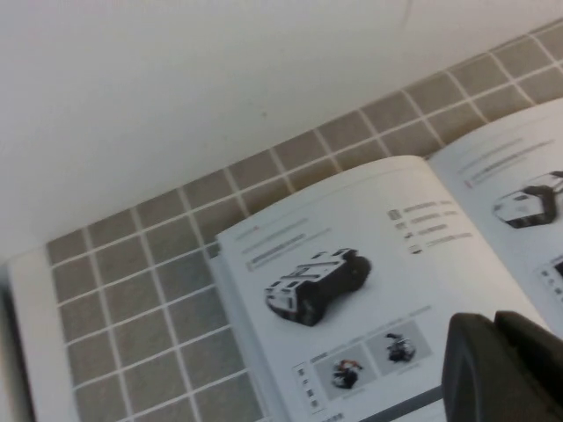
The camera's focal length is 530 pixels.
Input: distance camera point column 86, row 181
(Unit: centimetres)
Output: 45.9
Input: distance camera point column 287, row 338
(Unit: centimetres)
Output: 41.1
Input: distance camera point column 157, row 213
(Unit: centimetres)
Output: 50.8
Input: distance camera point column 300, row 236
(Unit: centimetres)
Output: 43.6
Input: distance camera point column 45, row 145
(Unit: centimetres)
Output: 40.2
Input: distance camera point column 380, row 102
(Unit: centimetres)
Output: 53.0
